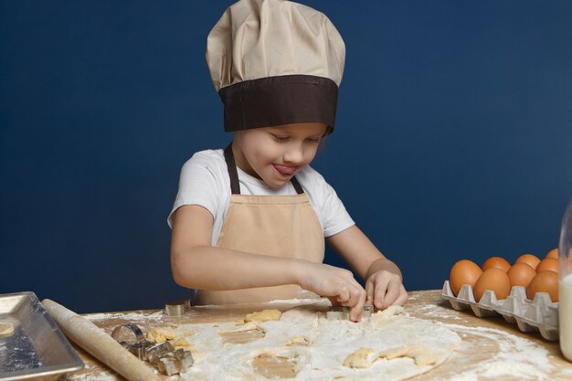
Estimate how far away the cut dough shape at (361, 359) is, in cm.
84.1
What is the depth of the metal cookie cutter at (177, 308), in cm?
118.9
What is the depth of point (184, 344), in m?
0.935
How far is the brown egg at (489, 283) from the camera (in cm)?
113.6
